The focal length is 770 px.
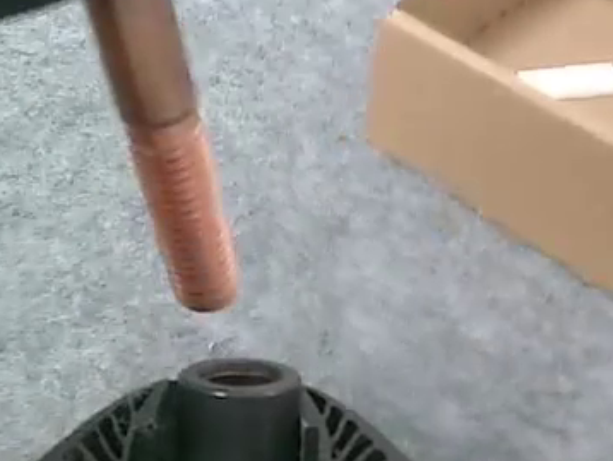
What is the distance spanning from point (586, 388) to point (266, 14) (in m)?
0.252

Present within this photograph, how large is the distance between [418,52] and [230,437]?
0.234 meters

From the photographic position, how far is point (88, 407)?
0.272 m

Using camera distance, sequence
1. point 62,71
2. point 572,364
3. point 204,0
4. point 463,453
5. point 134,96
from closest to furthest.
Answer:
point 134,96, point 463,453, point 572,364, point 62,71, point 204,0

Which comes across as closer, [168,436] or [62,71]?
[168,436]

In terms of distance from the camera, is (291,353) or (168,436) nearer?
(168,436)

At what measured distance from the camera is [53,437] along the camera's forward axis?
0.264 metres

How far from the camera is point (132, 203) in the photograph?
0.333m

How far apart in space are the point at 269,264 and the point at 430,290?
0.218ft

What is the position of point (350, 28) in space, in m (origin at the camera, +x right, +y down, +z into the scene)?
(0.023, -0.107, 0.419)

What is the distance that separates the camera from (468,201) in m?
0.343

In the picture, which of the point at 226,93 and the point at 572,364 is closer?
the point at 572,364

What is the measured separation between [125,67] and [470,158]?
9.84 inches

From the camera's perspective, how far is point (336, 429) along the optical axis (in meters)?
0.117

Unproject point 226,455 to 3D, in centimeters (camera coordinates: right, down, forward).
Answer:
(-1.2, 3.3, 11.2)

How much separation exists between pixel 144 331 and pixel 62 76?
153 millimetres

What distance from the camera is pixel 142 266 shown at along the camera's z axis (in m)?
0.312

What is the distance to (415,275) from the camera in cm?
31.8

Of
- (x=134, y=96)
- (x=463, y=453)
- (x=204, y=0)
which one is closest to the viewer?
(x=134, y=96)

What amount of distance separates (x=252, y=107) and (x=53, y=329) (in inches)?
5.78

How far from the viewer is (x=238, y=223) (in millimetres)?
329

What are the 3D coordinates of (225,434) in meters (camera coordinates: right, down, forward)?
(-0.012, 0.030, 0.112)

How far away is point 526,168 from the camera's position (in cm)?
31.1
